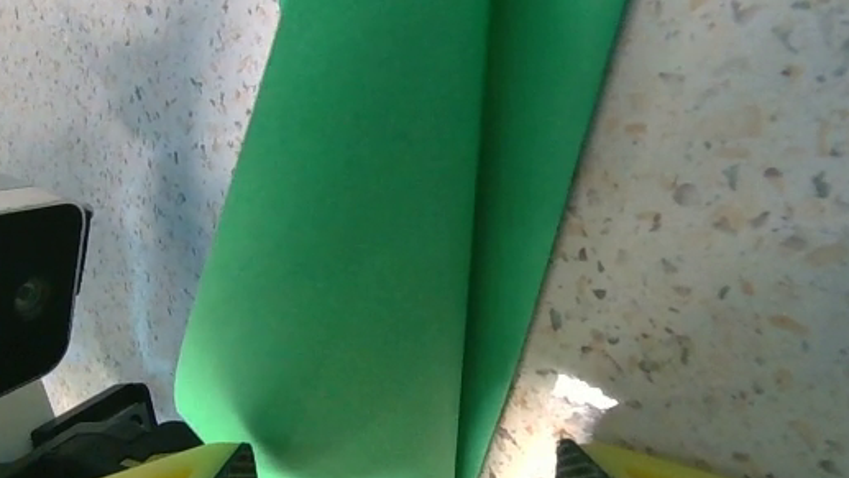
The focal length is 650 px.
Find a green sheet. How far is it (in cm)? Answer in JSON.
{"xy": [452, 9], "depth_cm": 7.6}
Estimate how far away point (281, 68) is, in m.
0.08
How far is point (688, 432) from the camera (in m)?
0.08
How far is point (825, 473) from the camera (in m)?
0.07
